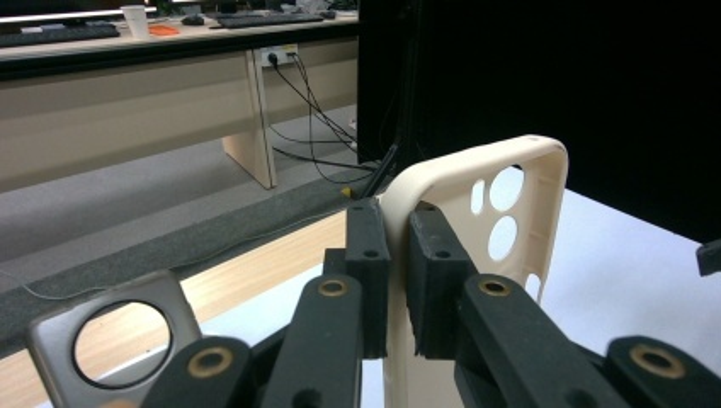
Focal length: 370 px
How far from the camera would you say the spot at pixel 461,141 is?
In this image, the depth of the spot at pixel 461,141 is roughly 143 cm.
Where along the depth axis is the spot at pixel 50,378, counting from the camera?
From where the picture was taken, the spot at pixel 50,378 is about 20 cm away.
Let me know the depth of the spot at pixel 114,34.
The spot at pixel 114,34 appears at a camera distance of 134 cm.
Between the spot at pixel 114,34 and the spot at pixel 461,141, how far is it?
The distance from the spot at pixel 461,141 to the spot at pixel 114,34 is 135 cm.
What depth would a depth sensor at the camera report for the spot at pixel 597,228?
The spot at pixel 597,228 appears at a camera distance of 50 cm.
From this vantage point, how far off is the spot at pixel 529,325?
From where the picture was taken, the spot at pixel 529,325 is about 6 cm away.
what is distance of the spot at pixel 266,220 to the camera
The distance between the camera and the spot at pixel 266,220 comes out to 167 cm.
